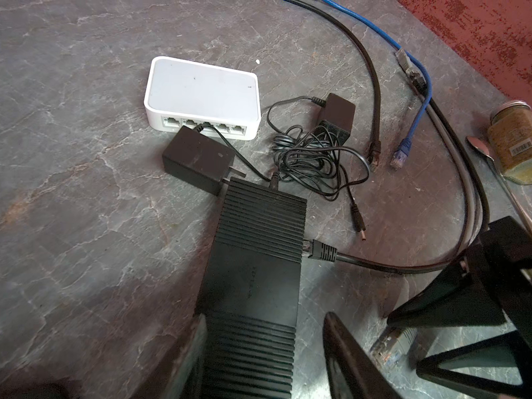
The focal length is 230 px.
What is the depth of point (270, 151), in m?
0.234
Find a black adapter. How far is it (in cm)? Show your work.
Location: (338, 110)
Endpoints: (320, 111), (352, 127)
Size in pixels = √((352 - 320)² + (127 - 111)²) = 36 px
Physical size ≈ 3.8 cm
Distance from the camera = focal length × physical size / size in pixels = 230 × 3.8 / 36 = 24.3 cm
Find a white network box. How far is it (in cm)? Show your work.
Location: (195, 93)
Endpoints: (146, 90), (260, 112)
Size in pixels = √((260 - 146)² + (112 - 90)²) = 116 px
Physical size ≈ 10.4 cm
Distance from the camera = focal length × physical size / size in pixels = 230 × 10.4 / 116 = 20.6 cm
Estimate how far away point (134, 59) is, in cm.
23.9
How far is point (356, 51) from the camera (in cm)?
36.6
